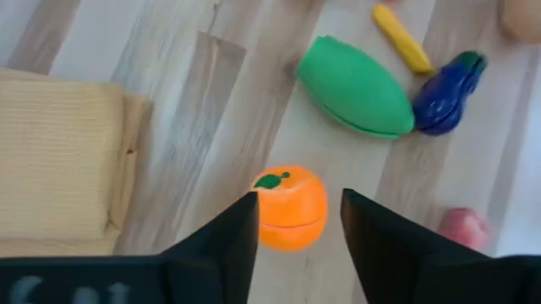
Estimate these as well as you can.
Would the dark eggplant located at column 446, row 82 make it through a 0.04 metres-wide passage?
yes

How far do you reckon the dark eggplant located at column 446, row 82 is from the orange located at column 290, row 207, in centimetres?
14.5 centimetres

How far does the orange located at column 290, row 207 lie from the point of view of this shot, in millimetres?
160 millimetres

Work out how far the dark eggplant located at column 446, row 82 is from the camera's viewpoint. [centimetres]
19.4 centimetres

